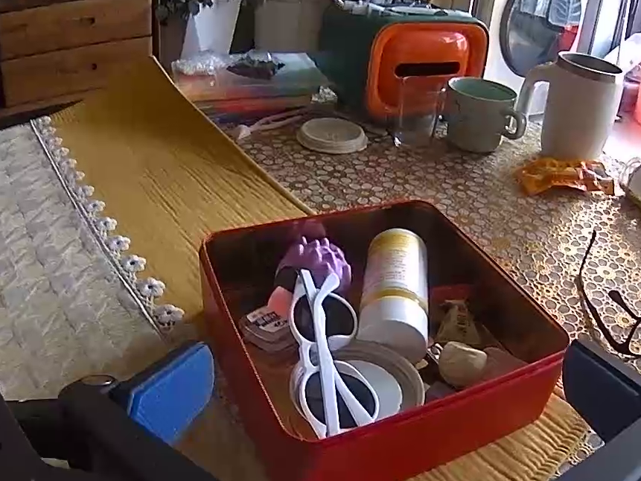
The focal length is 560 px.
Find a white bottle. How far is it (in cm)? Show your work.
Position in the image: (394, 285)
Endpoints: (362, 293), (428, 298)
Apparent span = √((428 − 362)² + (298 − 293)²) = 66 px
Physical span ≈ 4.2 cm
Depth = focal length × physical span ÷ apparent span = 560 × 4.2 ÷ 66 = 35.6 cm
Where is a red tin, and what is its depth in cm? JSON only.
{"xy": [394, 449], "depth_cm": 25.9}
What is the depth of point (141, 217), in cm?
46.9
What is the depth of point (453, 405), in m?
0.264
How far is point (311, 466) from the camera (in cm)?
23.6
